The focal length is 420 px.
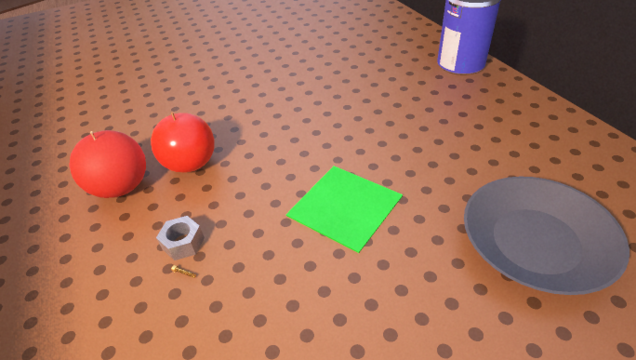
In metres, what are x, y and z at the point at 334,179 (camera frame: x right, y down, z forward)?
(0.020, -0.001, 0.500)

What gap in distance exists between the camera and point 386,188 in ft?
1.584

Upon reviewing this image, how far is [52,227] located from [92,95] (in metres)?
0.288

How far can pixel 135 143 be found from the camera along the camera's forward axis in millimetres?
491

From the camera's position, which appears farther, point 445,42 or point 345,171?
point 445,42

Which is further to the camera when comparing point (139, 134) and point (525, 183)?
point (139, 134)

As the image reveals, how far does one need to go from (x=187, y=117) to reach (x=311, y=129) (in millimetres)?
165

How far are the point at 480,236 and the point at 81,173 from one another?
424 mm

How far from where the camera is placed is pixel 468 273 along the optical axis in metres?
0.396

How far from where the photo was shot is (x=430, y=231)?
1.432 ft

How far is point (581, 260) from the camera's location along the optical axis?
39.3cm

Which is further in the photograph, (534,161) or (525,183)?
(534,161)

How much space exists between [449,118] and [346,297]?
0.309 meters

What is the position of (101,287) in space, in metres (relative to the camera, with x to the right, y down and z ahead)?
(-0.213, 0.107, 0.413)

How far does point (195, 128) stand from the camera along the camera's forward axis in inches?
19.42

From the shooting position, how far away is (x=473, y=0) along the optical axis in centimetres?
58.3

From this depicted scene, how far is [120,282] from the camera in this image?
0.416 metres
